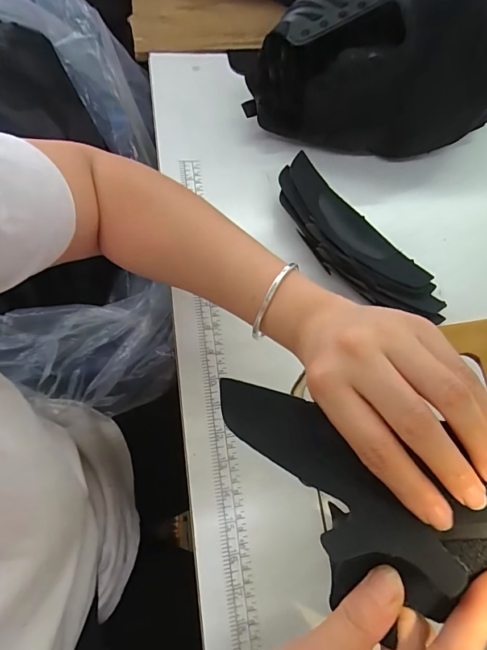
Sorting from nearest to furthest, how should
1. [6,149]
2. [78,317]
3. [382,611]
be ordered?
[382,611]
[6,149]
[78,317]

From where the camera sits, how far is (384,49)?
37.2cm

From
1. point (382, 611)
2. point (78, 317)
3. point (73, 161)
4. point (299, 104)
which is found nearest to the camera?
point (382, 611)

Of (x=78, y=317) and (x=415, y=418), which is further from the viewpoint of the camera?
(x=78, y=317)

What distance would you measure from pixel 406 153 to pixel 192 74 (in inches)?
10.81

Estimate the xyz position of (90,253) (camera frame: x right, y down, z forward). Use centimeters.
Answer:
(-12.7, -5.9, 34.2)

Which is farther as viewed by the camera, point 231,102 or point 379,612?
point 231,102

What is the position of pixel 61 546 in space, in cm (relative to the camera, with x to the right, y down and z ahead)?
(-12.0, 14.8, 26.1)

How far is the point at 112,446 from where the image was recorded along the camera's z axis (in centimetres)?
45.5

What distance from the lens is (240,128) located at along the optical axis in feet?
1.515

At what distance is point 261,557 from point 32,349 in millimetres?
319

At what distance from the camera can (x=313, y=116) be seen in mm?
421

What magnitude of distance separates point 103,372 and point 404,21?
1.480 feet

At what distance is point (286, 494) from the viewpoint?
0.341 meters

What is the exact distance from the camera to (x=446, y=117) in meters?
0.429

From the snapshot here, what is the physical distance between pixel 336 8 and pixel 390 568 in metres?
0.455

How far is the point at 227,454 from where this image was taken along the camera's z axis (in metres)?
0.346

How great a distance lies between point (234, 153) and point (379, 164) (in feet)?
0.560

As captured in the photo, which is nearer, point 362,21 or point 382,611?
point 382,611

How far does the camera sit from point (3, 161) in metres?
0.242

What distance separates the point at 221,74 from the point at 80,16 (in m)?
0.156

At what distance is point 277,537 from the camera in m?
0.327

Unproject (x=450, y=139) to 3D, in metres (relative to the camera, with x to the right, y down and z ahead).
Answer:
(0.244, -0.217, 0.449)
